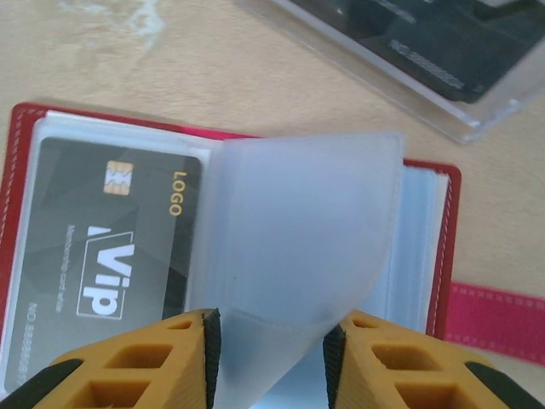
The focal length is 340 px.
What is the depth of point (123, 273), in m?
0.12
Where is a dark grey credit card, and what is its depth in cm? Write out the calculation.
Location: (106, 250)
Edges: (22, 263), (185, 285)
Apparent size = sqrt((185 - 22)^2 + (285 - 263)^2) = 164 px
Real size ≈ 5.7 cm
Distance from the camera = focal length * real size / apparent size = 340 * 5.7 / 164 = 11.8 cm
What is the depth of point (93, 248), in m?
0.12
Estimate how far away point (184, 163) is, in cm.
11.9
